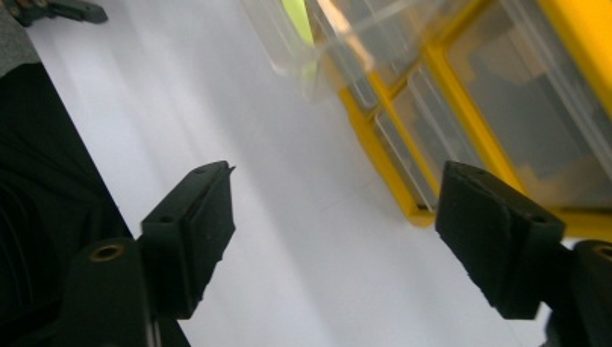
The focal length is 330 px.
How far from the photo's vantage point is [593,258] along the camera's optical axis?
62mm

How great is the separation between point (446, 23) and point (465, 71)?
1.24 inches

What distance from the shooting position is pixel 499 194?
0.259 feet

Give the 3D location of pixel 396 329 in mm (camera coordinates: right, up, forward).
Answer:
(111, -191, 400)

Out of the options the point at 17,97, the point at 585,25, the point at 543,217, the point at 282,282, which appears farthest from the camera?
the point at 17,97

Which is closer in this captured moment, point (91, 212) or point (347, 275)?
point (347, 275)

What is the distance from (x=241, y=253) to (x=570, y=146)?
1.101 ft

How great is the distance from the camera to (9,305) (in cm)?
37.8

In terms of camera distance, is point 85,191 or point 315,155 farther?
point 85,191

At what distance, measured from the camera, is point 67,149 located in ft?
1.470

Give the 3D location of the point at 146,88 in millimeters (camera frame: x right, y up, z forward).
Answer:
(-198, 105, 410)

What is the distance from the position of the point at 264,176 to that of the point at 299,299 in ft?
0.509

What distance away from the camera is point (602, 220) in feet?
0.537

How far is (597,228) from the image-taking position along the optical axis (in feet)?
0.545

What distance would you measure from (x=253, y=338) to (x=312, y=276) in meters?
0.101

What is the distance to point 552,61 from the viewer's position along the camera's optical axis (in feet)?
0.483

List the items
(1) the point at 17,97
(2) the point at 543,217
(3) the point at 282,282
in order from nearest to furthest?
(2) the point at 543,217
(3) the point at 282,282
(1) the point at 17,97

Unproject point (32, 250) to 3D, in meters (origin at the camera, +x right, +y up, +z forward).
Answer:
(-0.341, -0.097, 0.410)

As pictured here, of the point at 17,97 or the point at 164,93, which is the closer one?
the point at 164,93

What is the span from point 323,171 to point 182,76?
0.213 meters

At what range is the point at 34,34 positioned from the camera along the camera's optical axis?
407 millimetres

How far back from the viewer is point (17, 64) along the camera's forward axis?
108.7cm

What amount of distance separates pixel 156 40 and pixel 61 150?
0.201m
